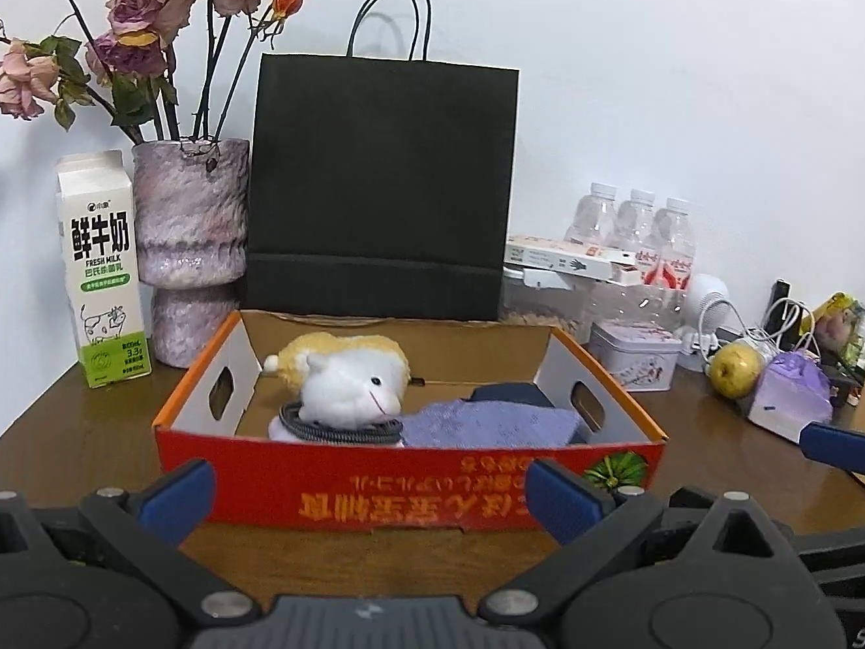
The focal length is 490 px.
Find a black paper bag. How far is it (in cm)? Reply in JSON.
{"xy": [380, 189], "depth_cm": 44.4}
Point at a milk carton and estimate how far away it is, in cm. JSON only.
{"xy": [103, 270], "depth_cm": 41.4}
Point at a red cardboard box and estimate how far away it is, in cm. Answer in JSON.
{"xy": [406, 486], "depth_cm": 27.4}
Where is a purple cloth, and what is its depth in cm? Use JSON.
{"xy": [494, 427], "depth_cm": 37.3}
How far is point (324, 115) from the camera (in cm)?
42.0
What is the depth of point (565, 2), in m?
0.463
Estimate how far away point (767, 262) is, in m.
0.590
